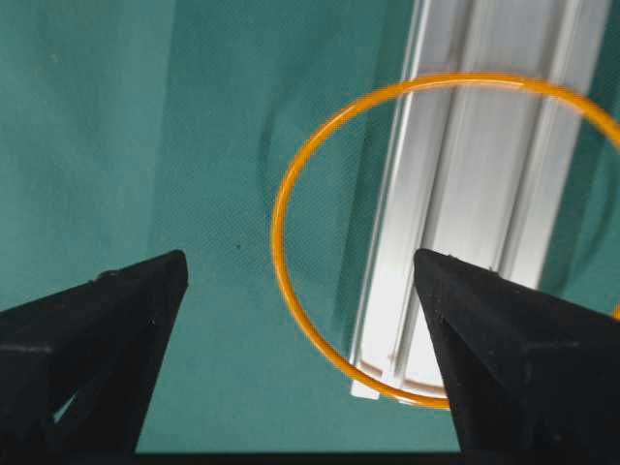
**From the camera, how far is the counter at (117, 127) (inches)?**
9.7

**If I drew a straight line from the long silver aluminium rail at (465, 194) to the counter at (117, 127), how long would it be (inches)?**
5.4

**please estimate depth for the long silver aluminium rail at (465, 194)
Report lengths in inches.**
8.8

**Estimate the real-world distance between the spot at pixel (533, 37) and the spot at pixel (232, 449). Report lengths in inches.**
8.7

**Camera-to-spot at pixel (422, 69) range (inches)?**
8.3

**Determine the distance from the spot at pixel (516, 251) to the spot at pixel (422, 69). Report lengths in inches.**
2.9

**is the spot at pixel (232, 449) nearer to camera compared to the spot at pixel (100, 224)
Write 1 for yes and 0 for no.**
0

